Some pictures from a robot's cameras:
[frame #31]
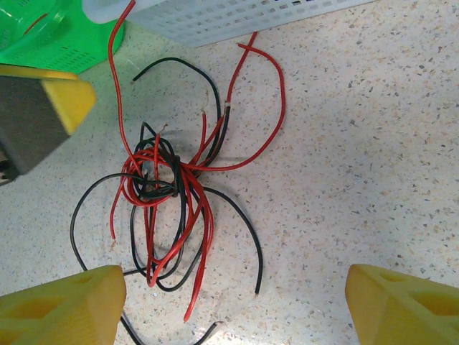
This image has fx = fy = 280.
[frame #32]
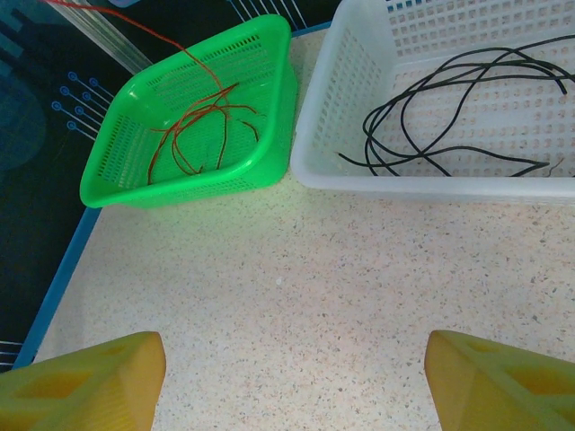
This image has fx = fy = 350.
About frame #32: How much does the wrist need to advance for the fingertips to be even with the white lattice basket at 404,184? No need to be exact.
7in.
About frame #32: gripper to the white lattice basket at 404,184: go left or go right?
Right.
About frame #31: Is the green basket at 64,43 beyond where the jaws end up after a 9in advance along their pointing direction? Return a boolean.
True
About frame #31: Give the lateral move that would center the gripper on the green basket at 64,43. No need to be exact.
8in to the left.
